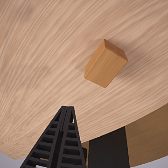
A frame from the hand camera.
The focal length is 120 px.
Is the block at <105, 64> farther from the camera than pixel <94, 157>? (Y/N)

N

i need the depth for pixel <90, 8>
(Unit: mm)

about 171 mm

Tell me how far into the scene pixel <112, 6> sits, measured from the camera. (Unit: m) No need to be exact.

about 0.16 m

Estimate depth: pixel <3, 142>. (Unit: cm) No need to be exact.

about 68 cm

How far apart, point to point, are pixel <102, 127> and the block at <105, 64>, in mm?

about 258 mm

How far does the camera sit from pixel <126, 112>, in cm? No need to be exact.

about 32 cm

